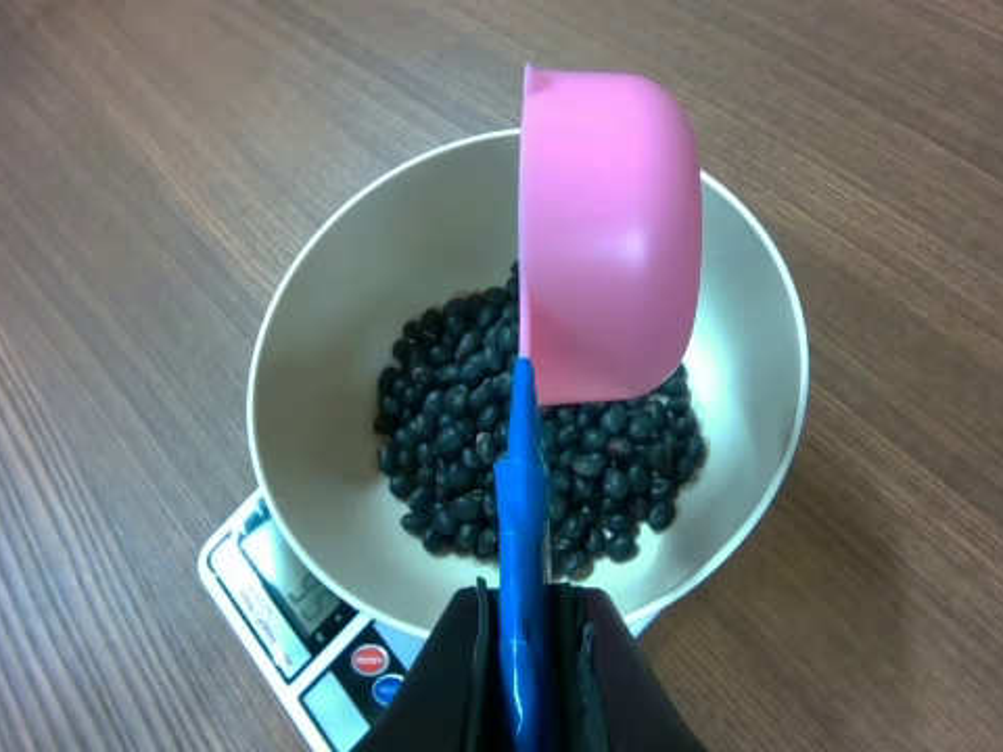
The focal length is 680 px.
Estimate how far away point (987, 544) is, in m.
0.250
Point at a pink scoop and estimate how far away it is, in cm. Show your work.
Location: (611, 174)
Opposite edges: (610, 74), (610, 400)
Apparent size = 400 - 74 = 326 px
Real size ≈ 6.6 cm
Distance = focal length · real size / apparent size = 680 · 6.6 / 326 = 13.8 cm
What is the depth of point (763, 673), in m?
0.247
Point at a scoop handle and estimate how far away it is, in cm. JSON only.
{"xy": [523, 477], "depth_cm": 8.8}
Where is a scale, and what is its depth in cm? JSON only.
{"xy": [331, 659], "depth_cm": 25.9}
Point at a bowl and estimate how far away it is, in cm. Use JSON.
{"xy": [410, 247], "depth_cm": 25.6}
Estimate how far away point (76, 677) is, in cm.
29.3
